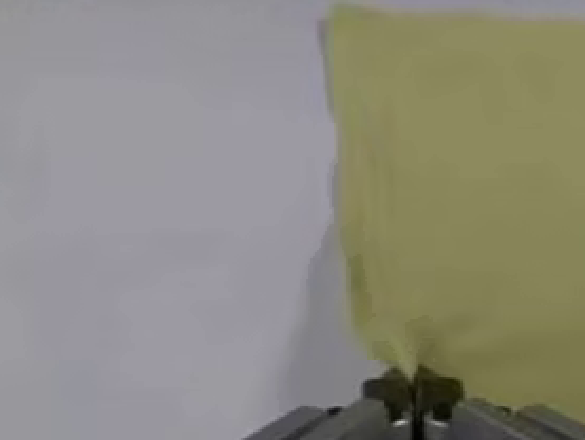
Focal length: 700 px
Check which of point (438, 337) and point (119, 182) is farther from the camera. Point (119, 182) lies farther out.
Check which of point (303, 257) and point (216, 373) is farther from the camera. Point (303, 257) lies farther out.
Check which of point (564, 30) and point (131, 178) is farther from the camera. Point (564, 30) lies farther out.
